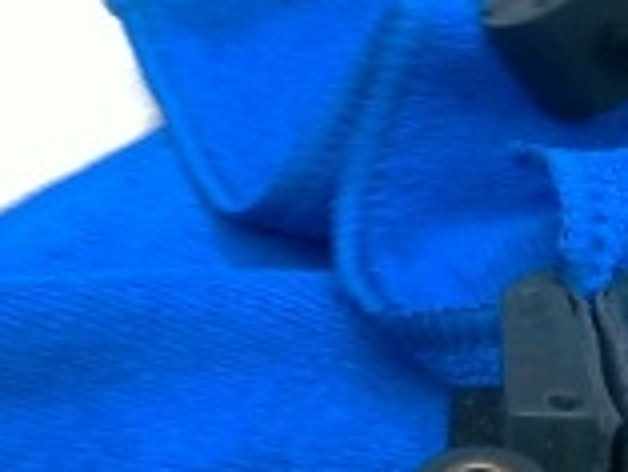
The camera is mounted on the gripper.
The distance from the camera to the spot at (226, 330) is 0.14 m.
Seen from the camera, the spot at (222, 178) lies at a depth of 0.18 m.
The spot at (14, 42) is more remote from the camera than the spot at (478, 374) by 0.10 m.
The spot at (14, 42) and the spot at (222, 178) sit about 0.07 m from each other.
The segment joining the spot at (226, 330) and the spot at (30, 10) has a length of 0.12 m.
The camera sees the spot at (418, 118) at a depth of 0.14 m.
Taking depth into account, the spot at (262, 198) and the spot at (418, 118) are 0.04 m apart.
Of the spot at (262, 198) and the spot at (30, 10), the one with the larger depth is the spot at (30, 10).
